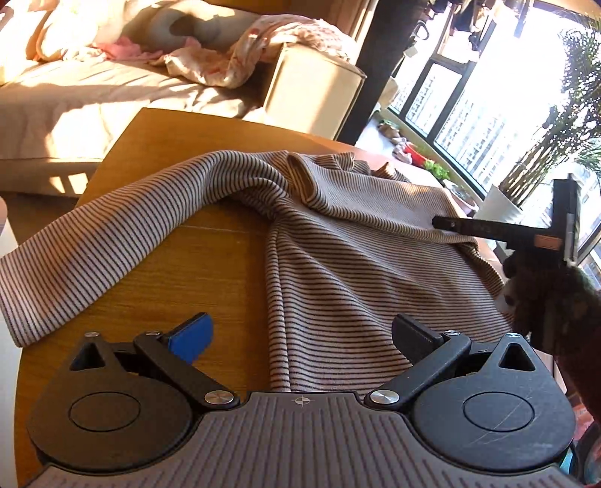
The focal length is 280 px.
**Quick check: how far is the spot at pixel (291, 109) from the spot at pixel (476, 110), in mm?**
2462 millimeters.

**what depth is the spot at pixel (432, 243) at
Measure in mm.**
321 millimeters.

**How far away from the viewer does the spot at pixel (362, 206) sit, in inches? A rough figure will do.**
12 inches.

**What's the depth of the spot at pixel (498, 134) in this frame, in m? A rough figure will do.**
1.93 meters.

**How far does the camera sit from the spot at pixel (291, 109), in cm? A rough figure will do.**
70 centimeters.

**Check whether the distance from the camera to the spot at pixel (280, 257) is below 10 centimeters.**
No.

